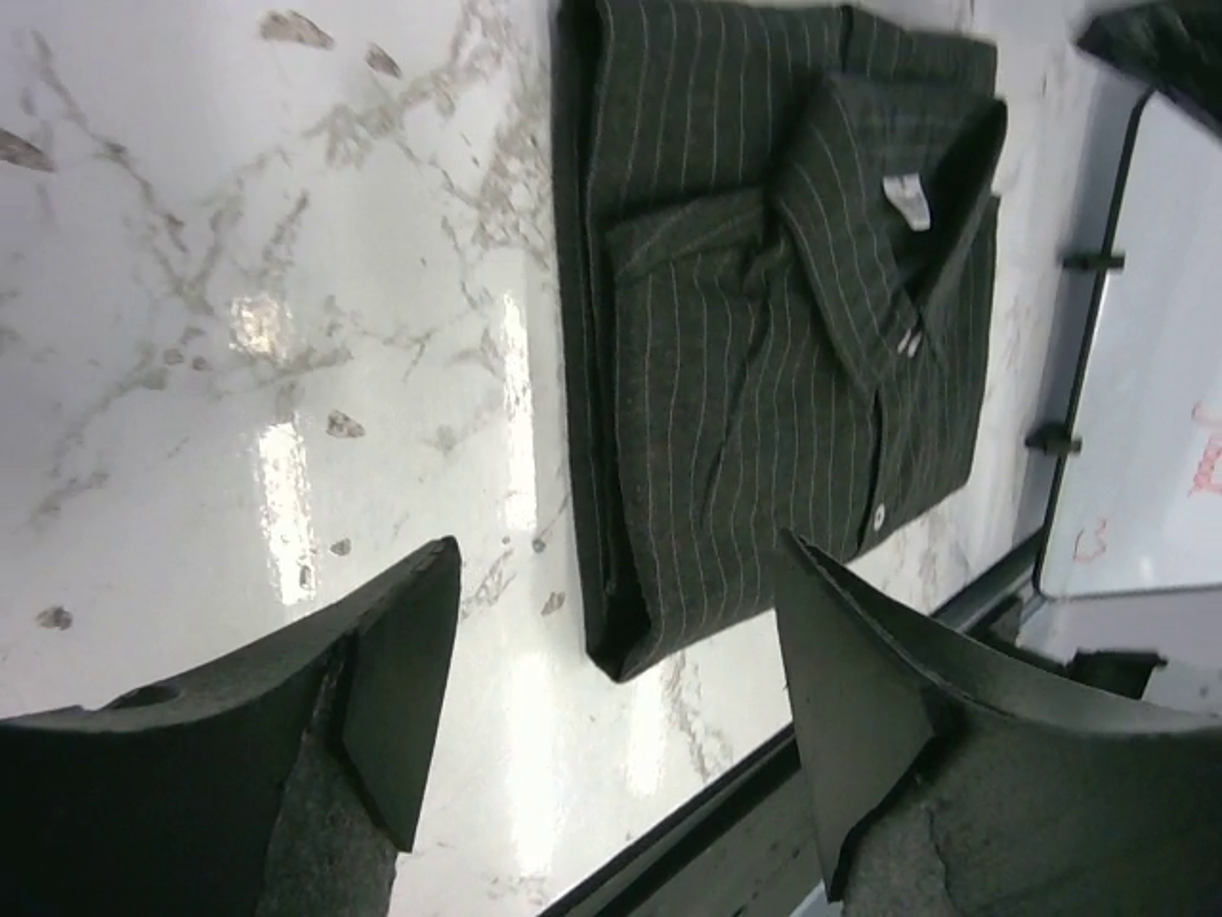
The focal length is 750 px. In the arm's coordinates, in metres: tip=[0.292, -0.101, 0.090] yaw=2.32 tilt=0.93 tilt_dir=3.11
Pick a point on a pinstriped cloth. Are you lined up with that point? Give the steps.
Pinstriped cloth: pixel (778, 348)
Going straight down, the gripper lands at: (405, 469)
Offset right in the picture: about 0.131 m
Offset up in the picture: about 0.024 m
Picture right, in the arm's axes = (cos(yaw), sin(yaw)) = (cos(2.32), sin(2.32)) = (-0.681, 0.732)
Picture up, in the arm's axes = (-sin(yaw), cos(yaw)) = (-0.732, -0.681)
Move = offset right * picture right + offset up * picture up = 0.131 * (-0.681, 0.732) + 0.024 * (-0.732, -0.681) = (-0.107, 0.080) m
Target = tip + move = (0.292, -0.101) + (-0.107, 0.080) = (0.185, -0.021) m
Distance to move = sqrt((-0.107)^2 + 0.080^2) = 0.134 m
Lined up (within 0.02 m)? 0.134 >= 0.02, so no
